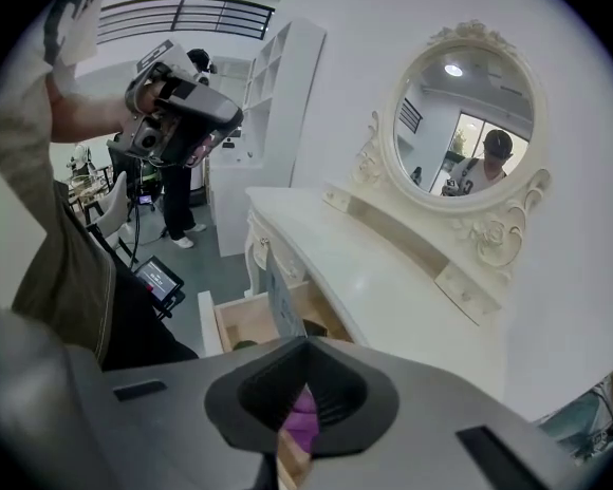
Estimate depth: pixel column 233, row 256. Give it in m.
1.350 m.

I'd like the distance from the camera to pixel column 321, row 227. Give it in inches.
I'd estimate 17.7 in.

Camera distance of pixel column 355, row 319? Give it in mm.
220 mm, roughly.

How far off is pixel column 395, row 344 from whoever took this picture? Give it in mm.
Approximately 192 mm.

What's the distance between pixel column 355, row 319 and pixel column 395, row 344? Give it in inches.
Around 2.9 in, point to point.

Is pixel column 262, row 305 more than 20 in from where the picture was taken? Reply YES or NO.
NO.

